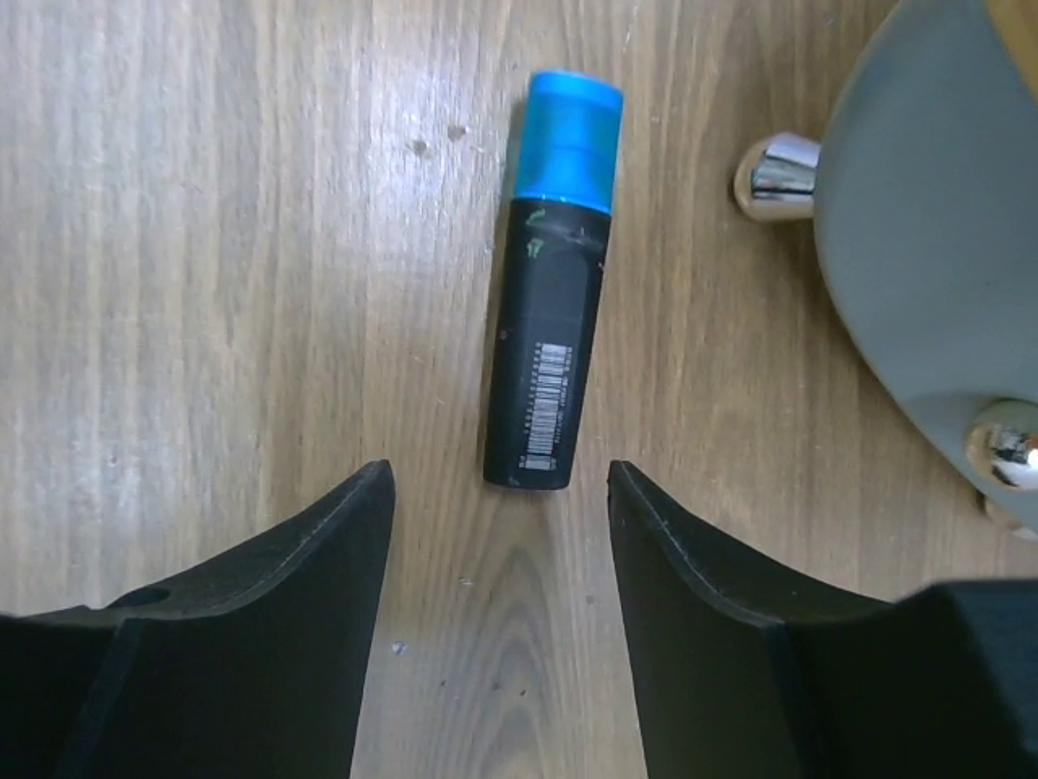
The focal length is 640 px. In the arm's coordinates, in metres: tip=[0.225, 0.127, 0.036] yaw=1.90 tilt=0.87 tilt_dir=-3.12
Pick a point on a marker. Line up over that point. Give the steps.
Marker: at (560, 210)
Where the gripper would land: (475, 464)
Offset right in the image ≈ 0.019 m
Offset up in the image ≈ 0.064 m
Image right, in the arm's axes = (cos(yaw), sin(yaw)) = (cos(1.90), sin(1.90)) = (-0.323, 0.946)
Image up, in the arm's axes = (-sin(yaw), cos(yaw)) = (-0.946, -0.323)
Move = offset right × image right + offset up × image up = 0.019 × (-0.323, 0.946) + 0.064 × (-0.946, -0.323) = (-0.067, -0.003) m
Goal = tip + move = (0.225, 0.127) + (-0.067, -0.003) = (0.158, 0.124) m
Length of the move = √((-0.067)² + (-0.003)²) = 0.067 m
Lined up to begin with (within 0.02 m)? 0.067 ≥ 0.02, so no
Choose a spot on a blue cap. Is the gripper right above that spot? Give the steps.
Blue cap: at (571, 130)
Where the gripper would land: (475, 464)
Offset right in the image ≈ 0.022 m
Offset up in the image ≈ 0.084 m
Image right, in the arm's axes = (cos(yaw), sin(yaw)) = (cos(1.90), sin(1.90)) = (-0.323, 0.946)
Image up, in the arm's axes = (-sin(yaw), cos(yaw)) = (-0.946, -0.323)
Move = offset right × image right + offset up × image up = 0.022 × (-0.323, 0.946) + 0.084 × (-0.946, -0.323) = (-0.087, -0.006) m
Goal = tip + move = (0.225, 0.127) + (-0.087, -0.006) = (0.138, 0.121) m
Length of the move = √((-0.087)² + (-0.006)²) = 0.087 m
Lined up (within 0.02 m)? 0.087 ≥ 0.02, so no
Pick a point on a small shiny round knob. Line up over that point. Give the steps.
Small shiny round knob: at (1003, 434)
Where the gripper would land: (475, 464)
Offset right in the image ≈ 0.117 m
Offset up in the image ≈ 0.009 m
Image right, in the arm's axes = (cos(yaw), sin(yaw)) = (cos(1.90), sin(1.90)) = (-0.323, 0.946)
Image up, in the arm's axes = (-sin(yaw), cos(yaw)) = (-0.946, -0.323)
Move = offset right × image right + offset up × image up = 0.117 × (-0.323, 0.946) + 0.009 × (-0.946, -0.323) = (-0.046, 0.108) m
Goal = tip + move = (0.225, 0.127) + (-0.046, 0.108) = (0.179, 0.235) m
Length of the move = √((-0.046)² + 0.108²) = 0.117 m
Lined up to begin with (within 0.02 m)? 0.117 ≥ 0.02, so no
